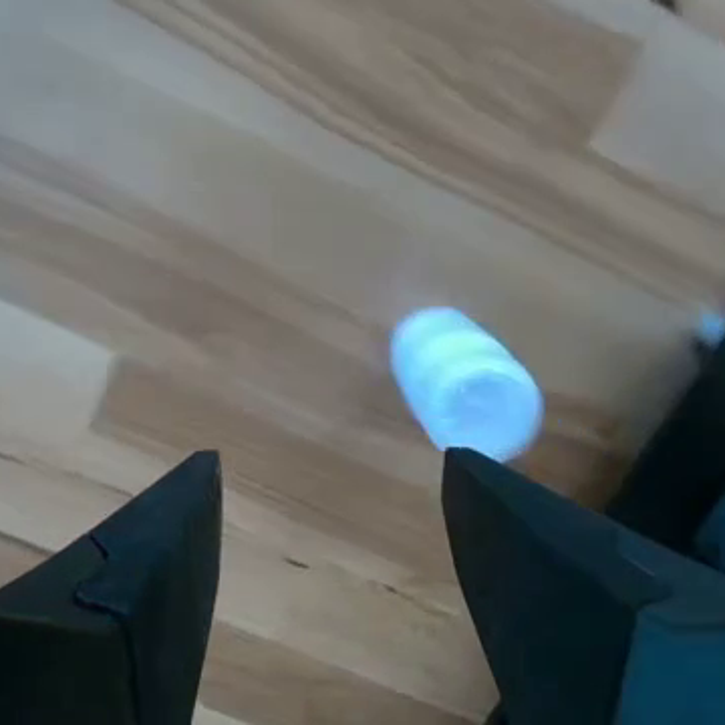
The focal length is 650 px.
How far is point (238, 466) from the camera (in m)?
0.25
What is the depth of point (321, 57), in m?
0.21
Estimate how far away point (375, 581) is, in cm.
26.5
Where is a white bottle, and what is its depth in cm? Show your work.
Location: (472, 391)
Edges: (423, 426), (502, 347)
Span in pixels = sqrt((502 - 423)**2 + (426 - 347)**2) = 112 px
Real span ~ 3.2 cm
Distance = focal length * real span / span in pixels = 650 * 3.2 / 112 = 18.6 cm
